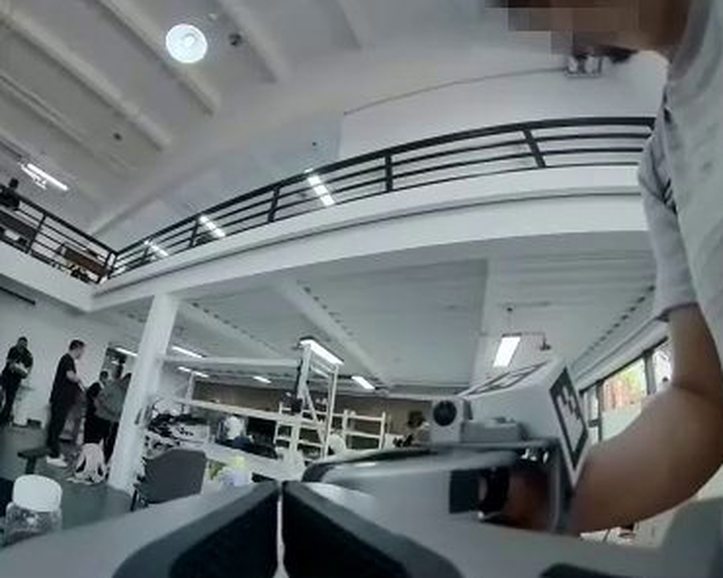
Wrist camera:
> Which one's nearer, point column 466, row 362 or point column 356, row 211?
point column 356, row 211
> Looking at this photo, is point column 512, row 307 farther from the camera than point column 100, row 153?
no
> What's the spatial distance between point column 466, row 362 and point column 108, row 133?
roughly 26.0ft
> How far is point column 274, row 264 from me, looking through this camera?
roughly 8.2ft
> I'm wondering how far point column 356, row 211 is from point column 512, row 307.
roughly 6.6ft
> depth from camera for point column 108, row 133
roughly 13.8ft
> Where along the depth axis is point column 383, row 434, counting from the camera?
roughly 17.4ft
